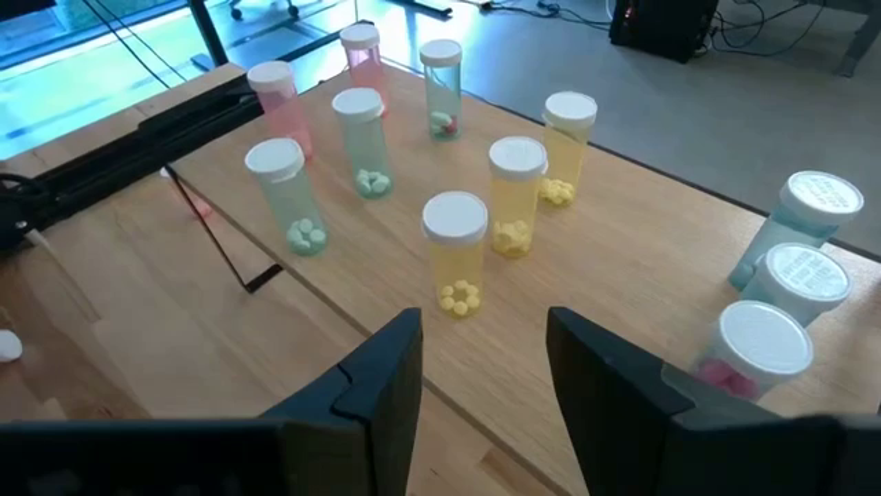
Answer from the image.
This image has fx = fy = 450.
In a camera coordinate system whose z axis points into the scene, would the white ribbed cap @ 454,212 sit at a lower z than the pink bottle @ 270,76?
yes
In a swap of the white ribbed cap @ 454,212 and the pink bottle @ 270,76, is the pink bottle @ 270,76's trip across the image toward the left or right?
right
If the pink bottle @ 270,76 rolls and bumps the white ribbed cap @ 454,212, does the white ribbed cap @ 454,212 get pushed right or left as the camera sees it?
right
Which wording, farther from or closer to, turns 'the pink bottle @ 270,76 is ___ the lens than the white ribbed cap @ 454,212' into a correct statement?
farther from
